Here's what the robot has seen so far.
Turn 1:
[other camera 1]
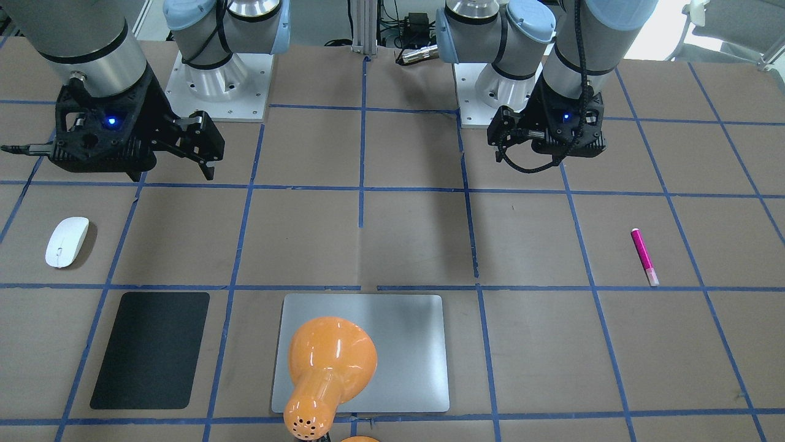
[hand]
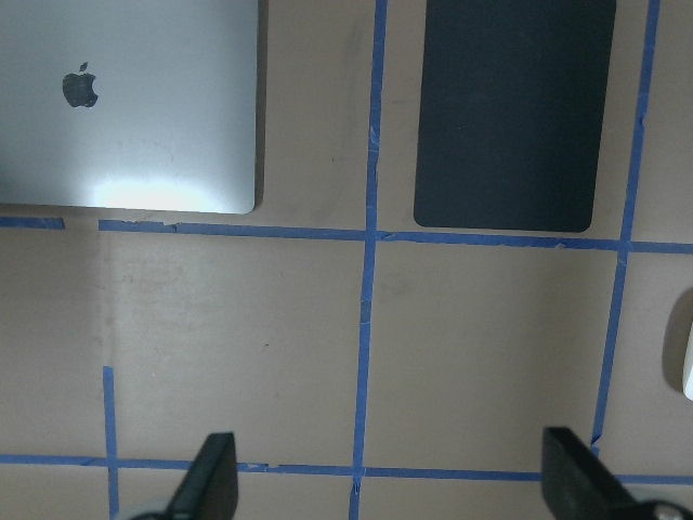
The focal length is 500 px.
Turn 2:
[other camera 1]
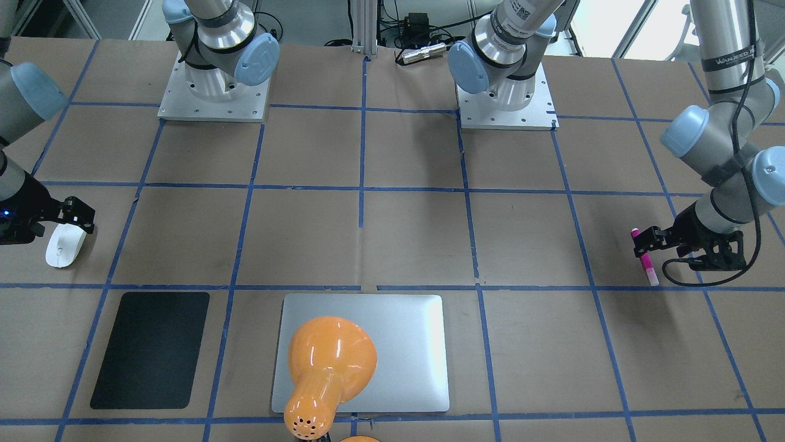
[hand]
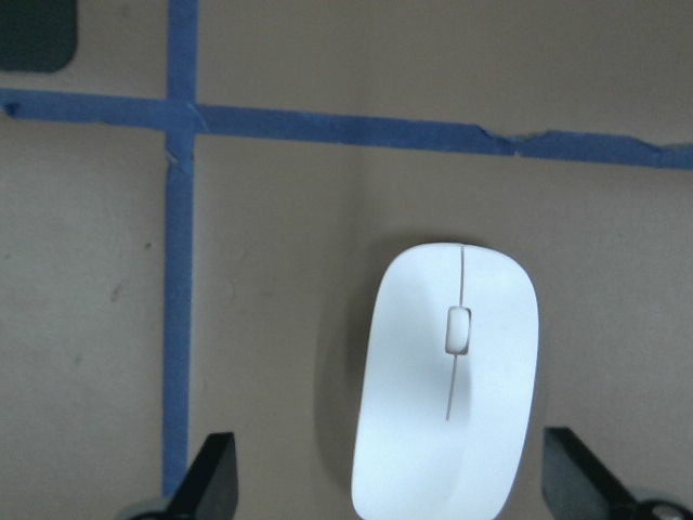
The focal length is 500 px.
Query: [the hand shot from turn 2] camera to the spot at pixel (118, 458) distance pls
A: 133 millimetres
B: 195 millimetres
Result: B: 195 millimetres
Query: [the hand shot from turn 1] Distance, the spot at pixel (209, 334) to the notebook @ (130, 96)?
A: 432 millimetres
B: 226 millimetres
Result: B: 226 millimetres
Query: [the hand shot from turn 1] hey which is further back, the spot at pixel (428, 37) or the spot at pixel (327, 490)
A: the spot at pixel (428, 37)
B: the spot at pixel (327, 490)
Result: B: the spot at pixel (327, 490)
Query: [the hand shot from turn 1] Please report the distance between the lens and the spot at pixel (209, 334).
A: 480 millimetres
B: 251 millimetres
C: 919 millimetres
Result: A: 480 millimetres
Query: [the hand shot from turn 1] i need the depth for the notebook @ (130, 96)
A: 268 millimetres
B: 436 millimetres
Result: B: 436 millimetres
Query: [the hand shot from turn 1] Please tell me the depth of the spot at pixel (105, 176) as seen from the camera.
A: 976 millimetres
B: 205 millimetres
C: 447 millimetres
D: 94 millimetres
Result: C: 447 millimetres
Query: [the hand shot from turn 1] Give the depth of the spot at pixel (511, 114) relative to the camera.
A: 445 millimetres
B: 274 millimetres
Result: A: 445 millimetres
